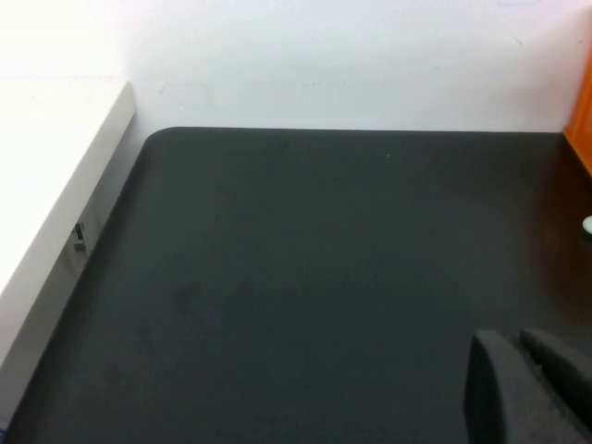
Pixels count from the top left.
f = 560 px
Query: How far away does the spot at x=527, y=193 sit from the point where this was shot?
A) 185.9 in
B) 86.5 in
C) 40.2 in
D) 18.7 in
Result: D
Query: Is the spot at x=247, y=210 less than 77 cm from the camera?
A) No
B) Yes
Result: B
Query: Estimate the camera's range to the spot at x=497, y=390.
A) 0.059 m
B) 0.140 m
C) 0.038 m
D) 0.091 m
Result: D
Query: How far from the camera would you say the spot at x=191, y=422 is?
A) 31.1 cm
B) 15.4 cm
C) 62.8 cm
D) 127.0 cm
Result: A
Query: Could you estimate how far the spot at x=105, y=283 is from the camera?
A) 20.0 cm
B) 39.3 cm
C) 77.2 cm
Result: B
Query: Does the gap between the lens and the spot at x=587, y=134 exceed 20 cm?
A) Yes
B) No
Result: A
